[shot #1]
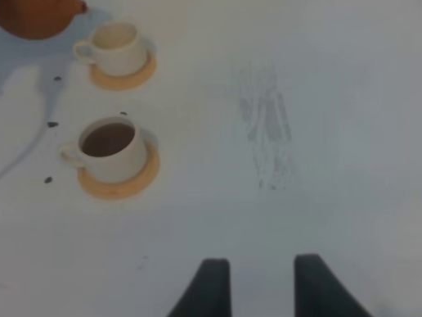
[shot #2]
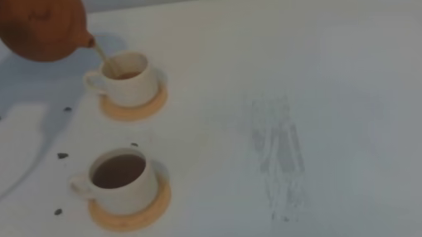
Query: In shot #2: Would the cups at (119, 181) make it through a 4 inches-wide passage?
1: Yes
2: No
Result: 1
